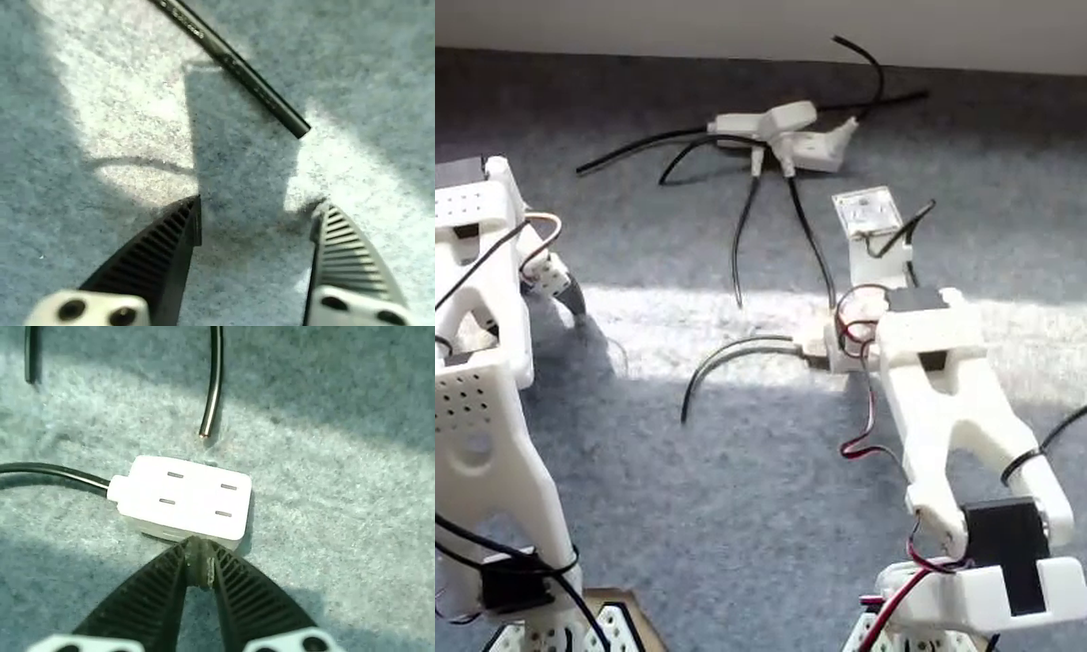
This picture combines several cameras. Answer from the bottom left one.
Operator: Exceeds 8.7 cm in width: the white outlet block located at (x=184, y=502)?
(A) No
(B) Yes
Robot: (A)
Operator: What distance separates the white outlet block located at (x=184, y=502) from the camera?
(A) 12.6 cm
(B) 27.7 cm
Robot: (A)
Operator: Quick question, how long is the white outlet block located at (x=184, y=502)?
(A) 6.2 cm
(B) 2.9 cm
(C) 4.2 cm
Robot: (A)
